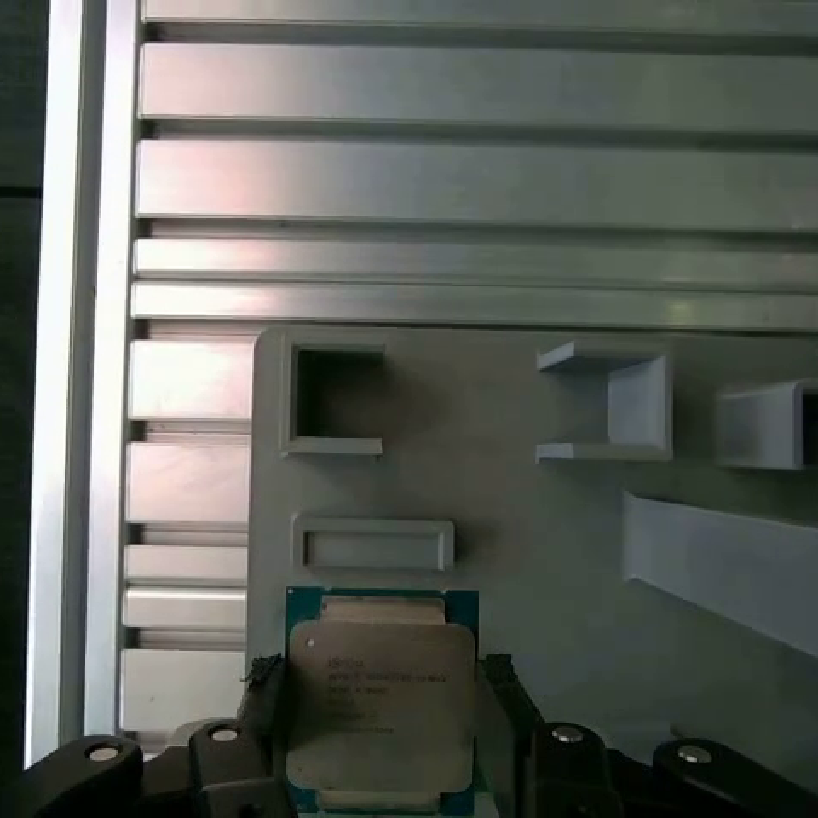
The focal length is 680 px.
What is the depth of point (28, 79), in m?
1.134
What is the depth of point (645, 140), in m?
0.268
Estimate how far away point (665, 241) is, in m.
0.265
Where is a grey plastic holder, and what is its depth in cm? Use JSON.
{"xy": [794, 425], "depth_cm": 21.6}
